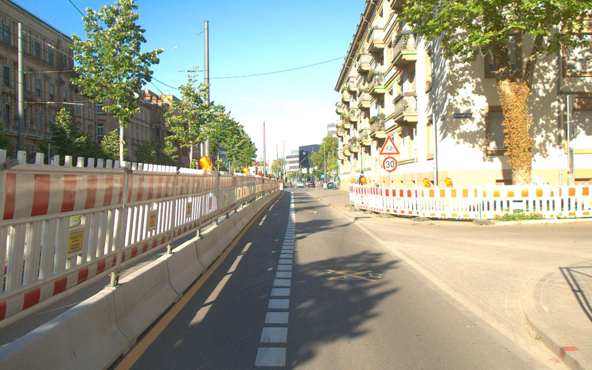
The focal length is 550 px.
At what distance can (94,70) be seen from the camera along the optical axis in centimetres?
1420

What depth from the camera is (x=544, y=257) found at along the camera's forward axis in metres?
9.93

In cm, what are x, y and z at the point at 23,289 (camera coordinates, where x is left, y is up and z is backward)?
(161, -59, -327)

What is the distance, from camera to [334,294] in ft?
24.5

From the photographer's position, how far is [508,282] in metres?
7.87

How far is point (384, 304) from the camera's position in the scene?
22.4 ft

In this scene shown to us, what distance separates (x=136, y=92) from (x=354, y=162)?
49348 mm

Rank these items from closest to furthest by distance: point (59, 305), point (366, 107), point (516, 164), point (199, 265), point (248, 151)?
point (59, 305) → point (199, 265) → point (516, 164) → point (366, 107) → point (248, 151)

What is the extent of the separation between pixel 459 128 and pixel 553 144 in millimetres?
4107

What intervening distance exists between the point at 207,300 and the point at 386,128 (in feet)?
112

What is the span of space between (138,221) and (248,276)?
11.0ft

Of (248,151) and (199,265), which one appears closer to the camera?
(199,265)

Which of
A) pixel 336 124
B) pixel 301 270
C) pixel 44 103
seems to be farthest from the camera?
pixel 336 124

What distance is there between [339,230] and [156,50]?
731cm

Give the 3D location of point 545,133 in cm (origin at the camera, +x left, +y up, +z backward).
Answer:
(-1081, 214, -2335)

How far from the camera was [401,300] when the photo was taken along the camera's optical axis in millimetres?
7093

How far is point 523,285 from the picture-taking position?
7634 mm

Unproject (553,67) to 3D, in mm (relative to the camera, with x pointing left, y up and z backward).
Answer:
(-11172, 4866, -23296)

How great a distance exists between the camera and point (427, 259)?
1048 cm

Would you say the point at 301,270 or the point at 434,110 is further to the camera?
the point at 434,110

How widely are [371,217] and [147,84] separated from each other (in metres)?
9.02

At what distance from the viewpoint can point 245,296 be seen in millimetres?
7272

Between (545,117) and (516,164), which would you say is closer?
(516,164)
